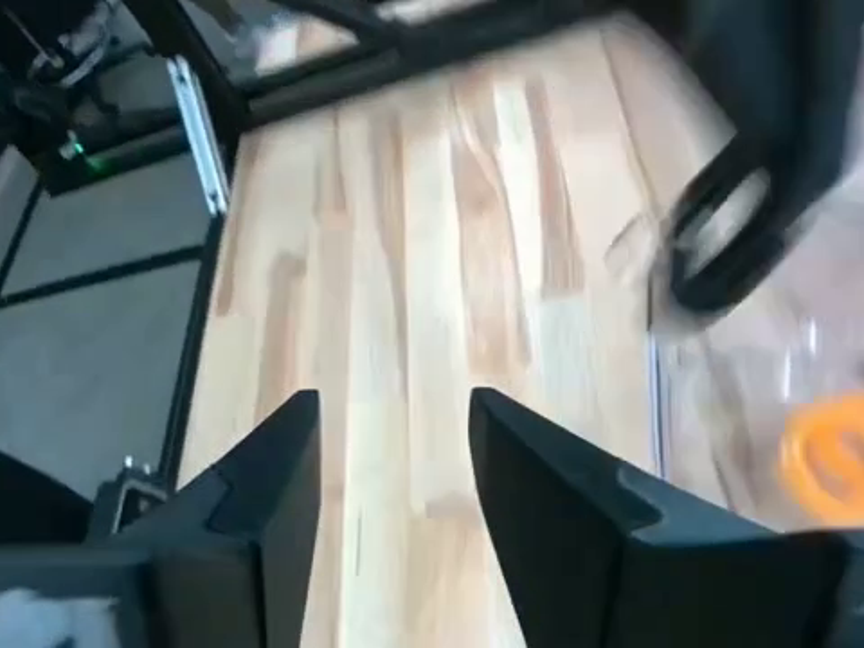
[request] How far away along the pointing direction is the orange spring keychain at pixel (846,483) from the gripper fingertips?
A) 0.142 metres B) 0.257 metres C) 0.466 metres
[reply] A
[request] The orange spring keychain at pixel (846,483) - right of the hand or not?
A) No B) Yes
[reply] B
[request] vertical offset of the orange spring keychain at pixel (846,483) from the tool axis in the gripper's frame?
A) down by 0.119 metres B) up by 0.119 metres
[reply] A
